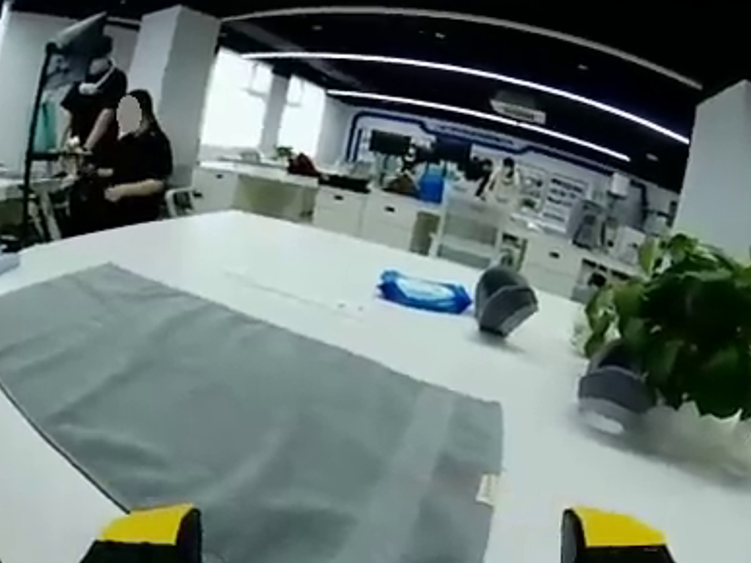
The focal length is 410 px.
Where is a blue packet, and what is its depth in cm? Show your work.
Position in the image: (406, 290)
Edges: (380, 283), (471, 304)
Span in pixels = √((471 - 380)² + (304 - 283)²) = 93 px
Real span ≈ 17.8 cm
Depth = focal length · real span / span in pixels = 410 · 17.8 / 93 = 78.5 cm
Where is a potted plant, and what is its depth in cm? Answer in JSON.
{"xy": [717, 329], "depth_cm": 38.3}
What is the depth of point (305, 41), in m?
4.722
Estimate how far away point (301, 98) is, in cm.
555.4
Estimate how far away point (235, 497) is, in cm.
27.2
